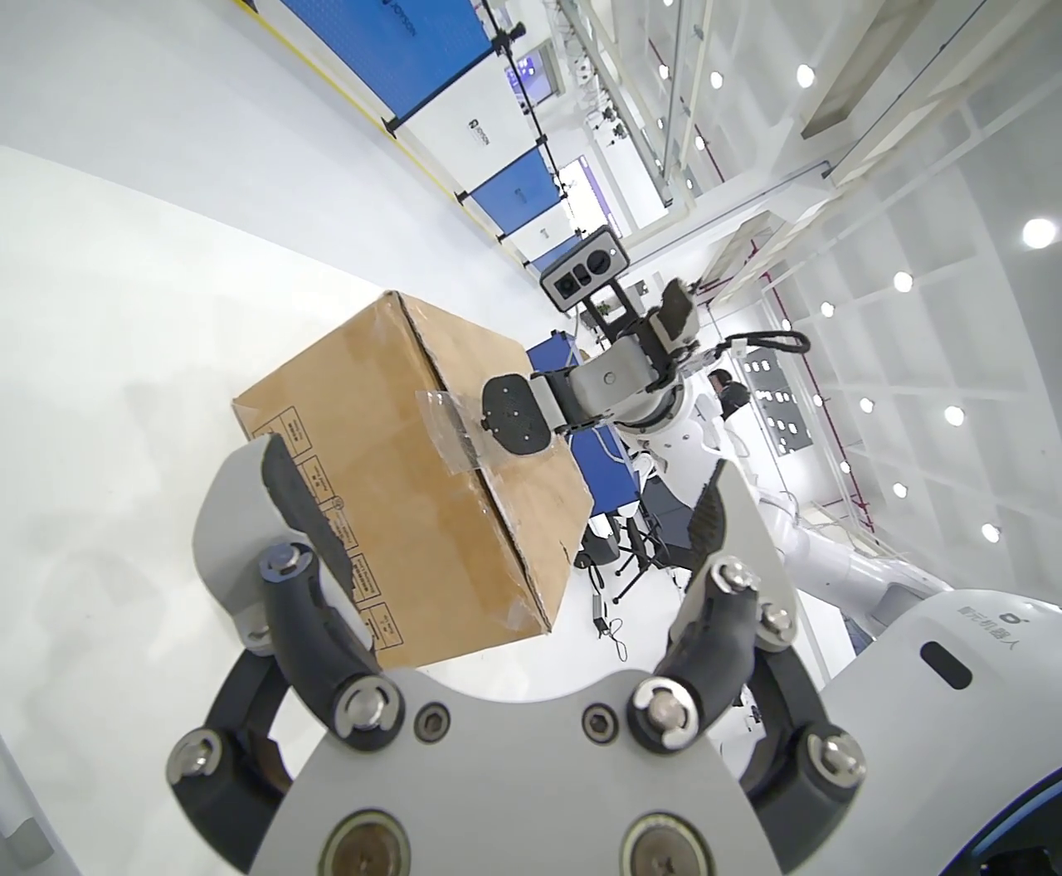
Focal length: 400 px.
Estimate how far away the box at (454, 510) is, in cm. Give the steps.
Real size ≈ 23.5 cm
Edges: (344, 323), (528, 636)
Apparent size = sqrt((528 - 344)^2 + (636 - 323)^2) = 363 px
Depth = focal length * real size / apparent size = 400 * 23.5 / 363 = 25.9 cm
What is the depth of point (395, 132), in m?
3.33
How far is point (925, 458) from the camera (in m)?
4.82
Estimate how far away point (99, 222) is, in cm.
25.1
